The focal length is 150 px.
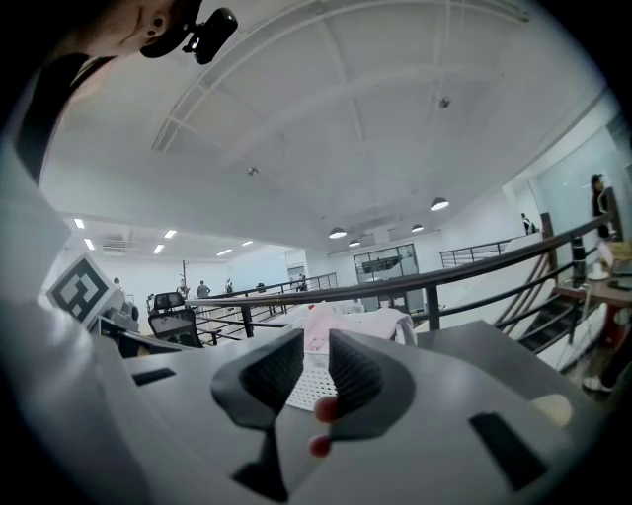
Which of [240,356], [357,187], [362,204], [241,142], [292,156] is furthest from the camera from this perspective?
[362,204]

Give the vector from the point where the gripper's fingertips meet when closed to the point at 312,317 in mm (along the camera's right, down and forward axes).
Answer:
(-13, 168, 410)

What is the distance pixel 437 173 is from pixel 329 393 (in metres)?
4.902

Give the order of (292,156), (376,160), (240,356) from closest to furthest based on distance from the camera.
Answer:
(240,356)
(292,156)
(376,160)

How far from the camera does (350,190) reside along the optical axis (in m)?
3.996

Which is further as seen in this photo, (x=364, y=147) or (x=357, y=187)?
(x=357, y=187)

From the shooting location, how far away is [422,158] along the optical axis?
9.006 feet

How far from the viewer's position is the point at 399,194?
4.113m

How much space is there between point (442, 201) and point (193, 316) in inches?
215.58

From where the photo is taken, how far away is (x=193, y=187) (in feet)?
6.286

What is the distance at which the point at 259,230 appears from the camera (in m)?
3.334

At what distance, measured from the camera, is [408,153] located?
2.701 meters

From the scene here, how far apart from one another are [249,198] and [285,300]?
8.851 feet

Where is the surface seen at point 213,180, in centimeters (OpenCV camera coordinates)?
(-185.0, -133.7, 216.7)

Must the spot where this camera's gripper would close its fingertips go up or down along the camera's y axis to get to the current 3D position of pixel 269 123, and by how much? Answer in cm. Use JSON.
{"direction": "up", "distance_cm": 218.0}

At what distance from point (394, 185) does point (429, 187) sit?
111.2 centimetres

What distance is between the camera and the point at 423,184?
11.657 ft

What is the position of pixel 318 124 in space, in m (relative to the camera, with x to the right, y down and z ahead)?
(0.007, -2.294, 2.103)

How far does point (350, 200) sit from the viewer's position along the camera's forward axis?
4.434 m

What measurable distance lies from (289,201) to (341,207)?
5.746 feet

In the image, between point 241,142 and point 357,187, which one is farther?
point 357,187

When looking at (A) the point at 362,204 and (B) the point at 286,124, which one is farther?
(A) the point at 362,204

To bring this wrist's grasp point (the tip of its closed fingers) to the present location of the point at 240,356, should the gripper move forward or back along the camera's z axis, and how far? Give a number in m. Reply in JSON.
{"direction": "back", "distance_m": 0.045}

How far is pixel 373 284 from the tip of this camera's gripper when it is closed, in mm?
779

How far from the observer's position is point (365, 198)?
14.405 ft

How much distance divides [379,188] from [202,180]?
168.91 inches

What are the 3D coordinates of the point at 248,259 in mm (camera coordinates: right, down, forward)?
(-3101, 172, 6279)
